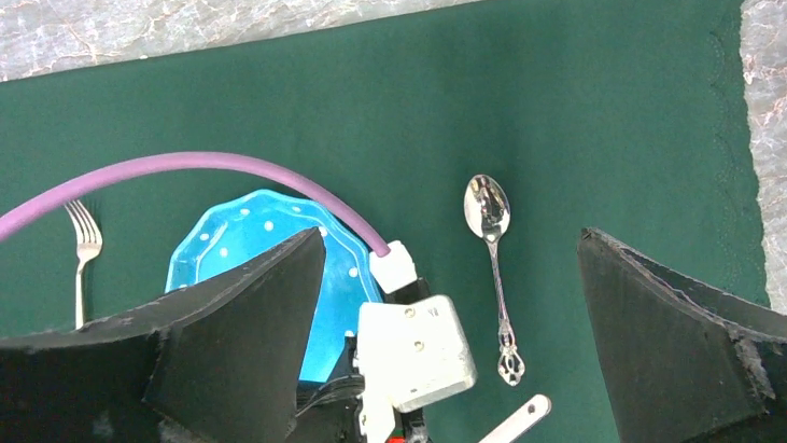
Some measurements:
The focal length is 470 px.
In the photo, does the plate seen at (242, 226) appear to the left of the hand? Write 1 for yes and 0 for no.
1

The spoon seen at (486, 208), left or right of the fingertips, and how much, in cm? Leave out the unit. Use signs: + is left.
-2.6

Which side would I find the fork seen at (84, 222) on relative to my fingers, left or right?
left

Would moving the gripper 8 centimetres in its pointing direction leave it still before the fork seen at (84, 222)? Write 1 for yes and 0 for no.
1

